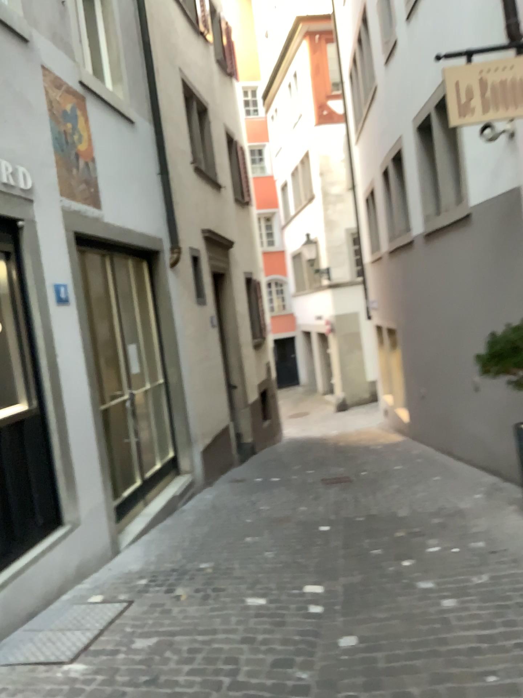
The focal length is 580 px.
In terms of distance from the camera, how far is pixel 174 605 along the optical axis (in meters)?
3.33

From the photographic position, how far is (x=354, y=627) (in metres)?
2.85

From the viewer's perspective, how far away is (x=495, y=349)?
13.9 feet

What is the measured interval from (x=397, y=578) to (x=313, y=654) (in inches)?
37.4

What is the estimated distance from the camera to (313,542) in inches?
168

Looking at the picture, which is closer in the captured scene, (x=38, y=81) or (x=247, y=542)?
(x=38, y=81)

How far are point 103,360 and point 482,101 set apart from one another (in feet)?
11.1

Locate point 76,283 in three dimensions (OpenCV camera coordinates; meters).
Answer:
(-1.38, -0.43, 4.40)

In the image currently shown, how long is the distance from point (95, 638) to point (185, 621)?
462mm

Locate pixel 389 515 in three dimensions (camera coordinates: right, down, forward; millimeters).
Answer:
(1047, 1407, 4734)

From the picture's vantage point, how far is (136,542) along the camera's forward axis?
4711 millimetres

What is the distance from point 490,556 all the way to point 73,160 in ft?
13.3

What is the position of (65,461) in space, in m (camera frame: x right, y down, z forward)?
(-1.33, 0.81, 3.98)

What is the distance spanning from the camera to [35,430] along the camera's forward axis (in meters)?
3.74

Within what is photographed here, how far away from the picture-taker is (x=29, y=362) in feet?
12.7

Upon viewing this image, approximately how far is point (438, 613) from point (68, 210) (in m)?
3.62

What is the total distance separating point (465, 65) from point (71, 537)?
411 cm

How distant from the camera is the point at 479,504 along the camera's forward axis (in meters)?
4.72

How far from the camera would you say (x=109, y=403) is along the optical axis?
15.4ft
